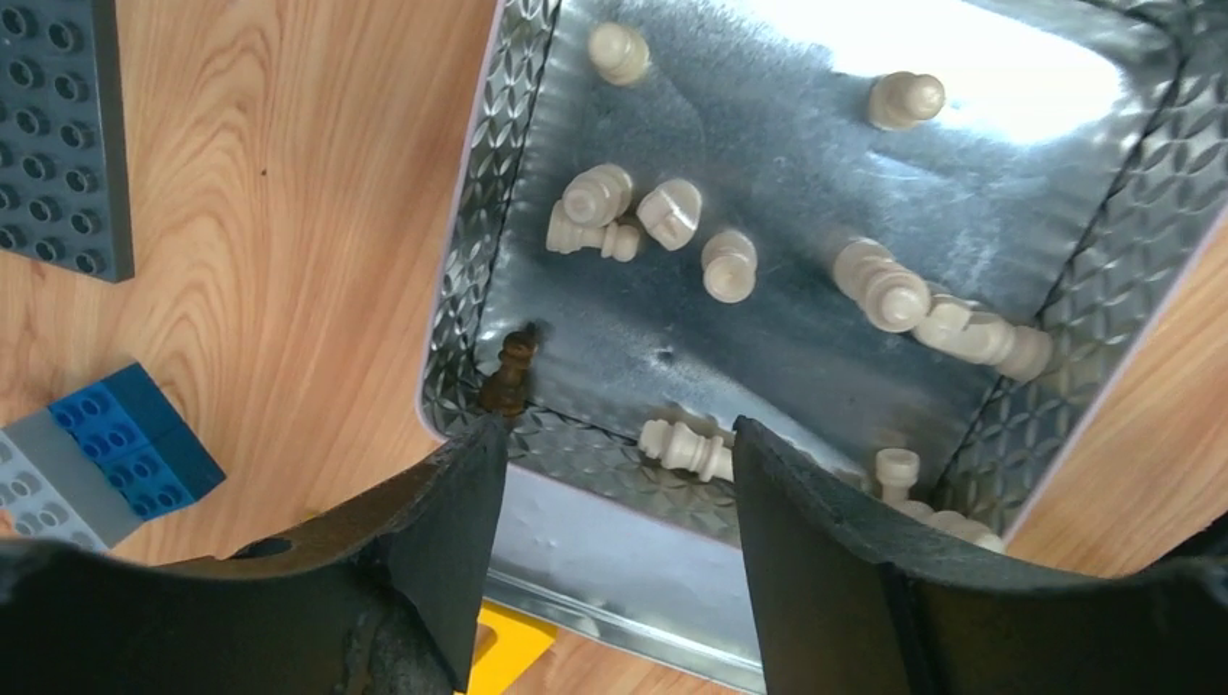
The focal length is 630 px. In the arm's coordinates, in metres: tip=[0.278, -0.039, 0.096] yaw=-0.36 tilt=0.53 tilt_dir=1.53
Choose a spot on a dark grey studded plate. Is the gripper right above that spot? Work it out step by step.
Dark grey studded plate: at (65, 220)
Going straight down, the gripper lands at: (657, 326)
Gap right in the image ≈ -0.225 m
Gap up in the image ≈ 0.027 m
Image right, in the arm's axes = (cos(yaw), sin(yaw)) = (cos(-0.36), sin(-0.36)) = (0.936, -0.352)
Image up, in the arm's axes = (-sin(yaw), cos(yaw)) = (0.352, 0.936)
Move = gap right · image right + gap up · image up = -0.225 · (0.936, -0.352) + 0.027 · (0.352, 0.936) = (-0.201, 0.104) m
New position = tip + move = (0.278, -0.039) + (-0.201, 0.104) = (0.077, 0.065) m
Length of the move = √((-0.201)² + 0.104²) = 0.226 m
Lined up (within 0.02 m)? 0.226 ≥ 0.02, so no
